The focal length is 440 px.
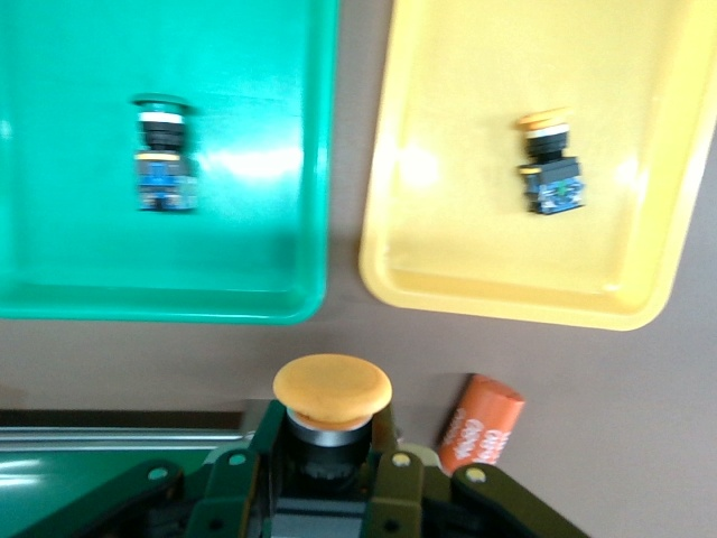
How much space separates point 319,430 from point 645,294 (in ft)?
1.161

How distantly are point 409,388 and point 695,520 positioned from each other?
1.127ft

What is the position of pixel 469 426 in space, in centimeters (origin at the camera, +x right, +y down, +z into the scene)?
(9.0, 12.8, 35.7)

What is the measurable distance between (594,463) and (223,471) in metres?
0.423

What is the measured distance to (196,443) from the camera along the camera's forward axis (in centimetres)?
29.7

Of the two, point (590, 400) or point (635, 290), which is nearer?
point (635, 290)

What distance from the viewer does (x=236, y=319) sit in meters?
0.326

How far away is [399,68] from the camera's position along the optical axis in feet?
1.002

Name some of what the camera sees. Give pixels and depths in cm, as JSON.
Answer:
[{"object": "orange-capped button", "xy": [332, 396], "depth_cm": 13.1}]

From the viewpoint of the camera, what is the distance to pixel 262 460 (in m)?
0.123

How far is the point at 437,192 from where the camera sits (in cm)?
35.1

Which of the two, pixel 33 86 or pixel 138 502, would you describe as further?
pixel 33 86

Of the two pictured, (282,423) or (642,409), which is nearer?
(282,423)

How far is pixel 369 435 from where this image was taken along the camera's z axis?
13.5 centimetres

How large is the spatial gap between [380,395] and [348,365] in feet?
0.062

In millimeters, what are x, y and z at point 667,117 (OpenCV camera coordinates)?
(256, -129, 359)

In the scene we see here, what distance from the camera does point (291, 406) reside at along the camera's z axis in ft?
0.437

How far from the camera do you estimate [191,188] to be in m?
0.320
